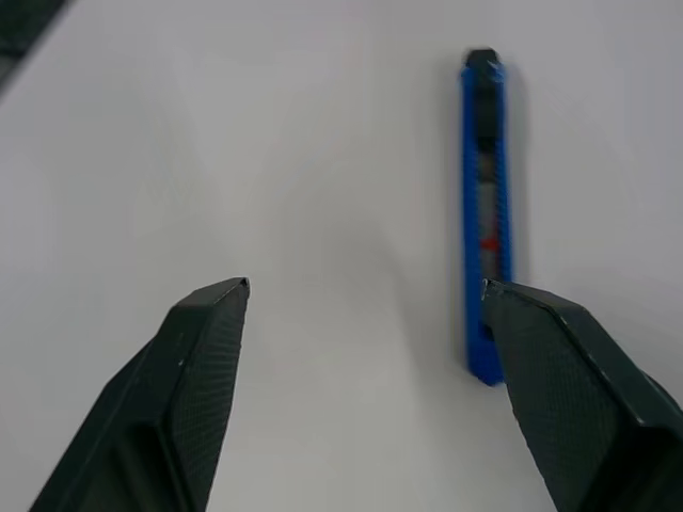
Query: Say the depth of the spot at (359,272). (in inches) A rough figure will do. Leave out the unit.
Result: 5
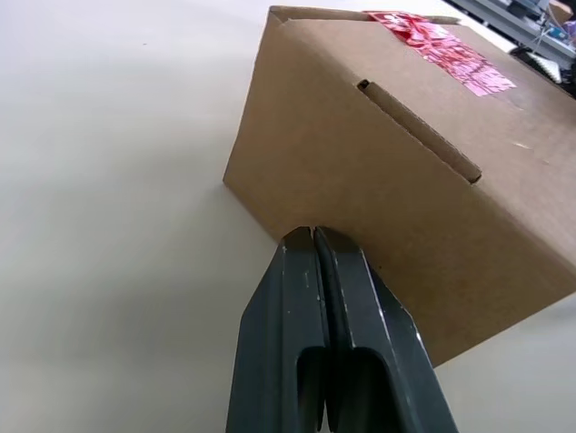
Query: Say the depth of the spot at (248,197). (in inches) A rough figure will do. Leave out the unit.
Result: 5
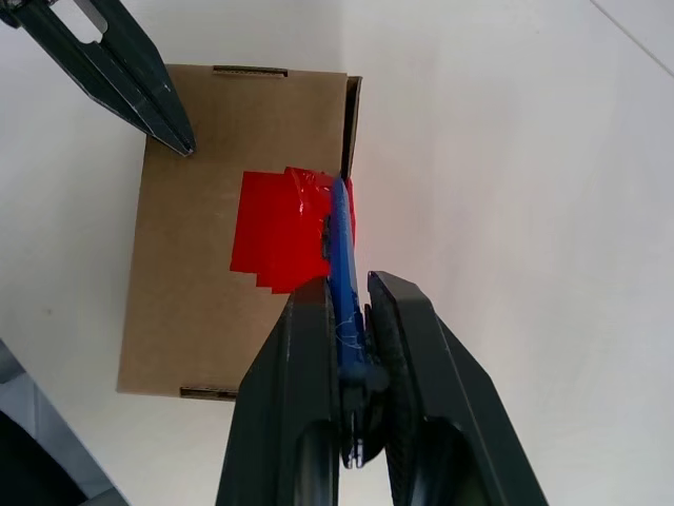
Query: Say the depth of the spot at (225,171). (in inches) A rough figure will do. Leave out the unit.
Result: 7
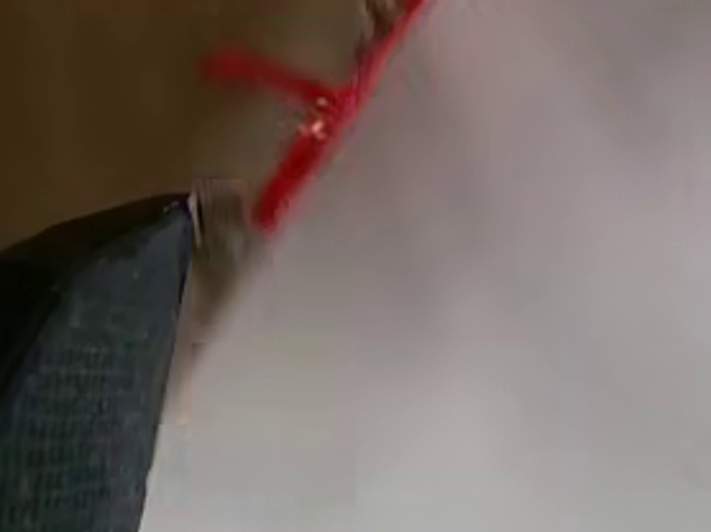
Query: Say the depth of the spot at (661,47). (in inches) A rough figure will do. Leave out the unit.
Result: 5
